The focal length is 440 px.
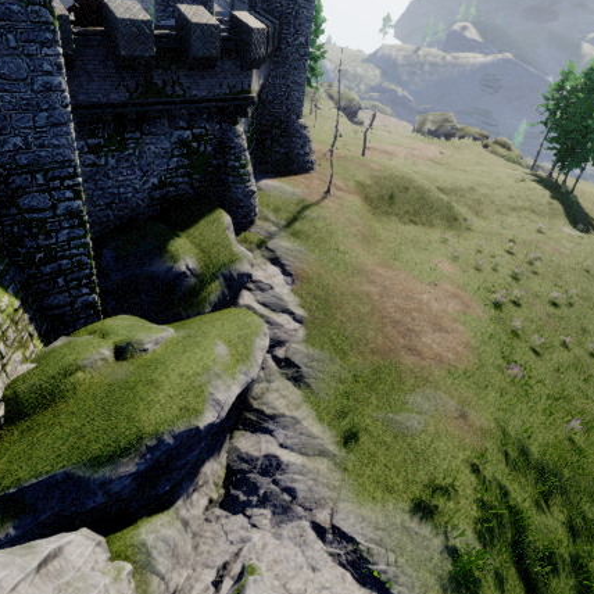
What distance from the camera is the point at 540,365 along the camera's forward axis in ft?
69.3

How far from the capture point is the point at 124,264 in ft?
63.9

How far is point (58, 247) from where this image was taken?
14418mm

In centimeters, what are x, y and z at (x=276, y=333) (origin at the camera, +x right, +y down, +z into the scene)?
(-88, 151, 1920)

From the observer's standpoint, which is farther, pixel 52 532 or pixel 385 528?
pixel 385 528

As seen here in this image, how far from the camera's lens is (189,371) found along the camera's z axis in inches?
526

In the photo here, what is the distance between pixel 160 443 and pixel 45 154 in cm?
887

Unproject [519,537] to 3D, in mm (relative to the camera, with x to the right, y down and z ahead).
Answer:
(6353, 6821, 13204)

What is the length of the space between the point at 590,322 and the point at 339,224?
598 inches

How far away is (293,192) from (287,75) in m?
8.42

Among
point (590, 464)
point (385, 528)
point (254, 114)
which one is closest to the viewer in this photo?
point (385, 528)

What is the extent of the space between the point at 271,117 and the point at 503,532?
27.4m

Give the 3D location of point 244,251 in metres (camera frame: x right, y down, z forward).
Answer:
(-2.48, -2.20, 20.94)

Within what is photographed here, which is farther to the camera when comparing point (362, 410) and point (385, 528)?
point (362, 410)

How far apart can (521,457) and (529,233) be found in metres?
22.4

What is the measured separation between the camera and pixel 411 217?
103 feet

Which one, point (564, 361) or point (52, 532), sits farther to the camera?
point (564, 361)

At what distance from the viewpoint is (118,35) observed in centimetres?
1577

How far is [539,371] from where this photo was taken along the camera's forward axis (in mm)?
20688

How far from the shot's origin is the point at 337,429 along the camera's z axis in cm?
1536

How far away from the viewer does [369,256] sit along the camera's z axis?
25.1 metres

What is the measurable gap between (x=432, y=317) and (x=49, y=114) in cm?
1649

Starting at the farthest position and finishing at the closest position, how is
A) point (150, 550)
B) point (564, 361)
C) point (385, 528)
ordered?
point (564, 361) → point (385, 528) → point (150, 550)
